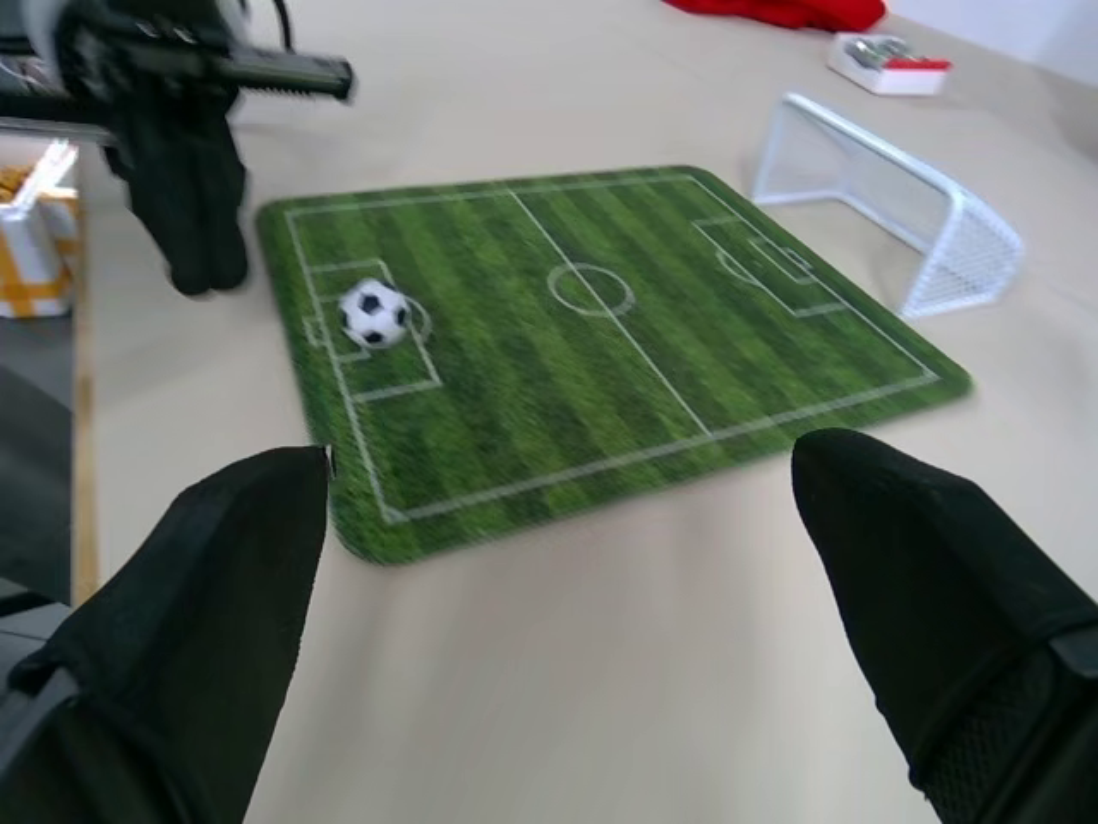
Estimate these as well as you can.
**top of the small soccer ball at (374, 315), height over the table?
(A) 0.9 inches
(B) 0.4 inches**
A

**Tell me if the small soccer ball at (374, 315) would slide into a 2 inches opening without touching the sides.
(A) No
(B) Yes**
B

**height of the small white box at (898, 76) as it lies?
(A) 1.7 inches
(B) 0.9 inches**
B

